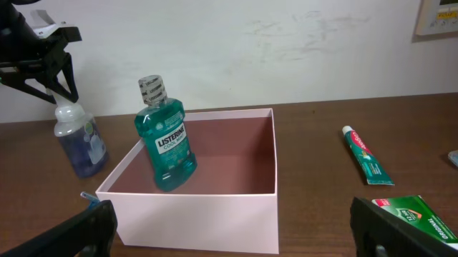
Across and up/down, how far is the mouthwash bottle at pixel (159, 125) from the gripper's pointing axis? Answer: left: 93 mm / down: 58 mm
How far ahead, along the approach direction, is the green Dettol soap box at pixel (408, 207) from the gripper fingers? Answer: 125 mm
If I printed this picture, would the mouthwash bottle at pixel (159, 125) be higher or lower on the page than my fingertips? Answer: higher
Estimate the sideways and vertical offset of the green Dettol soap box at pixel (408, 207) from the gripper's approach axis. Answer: right: 200 mm / down: 115 mm
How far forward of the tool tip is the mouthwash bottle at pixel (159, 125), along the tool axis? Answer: 219 mm
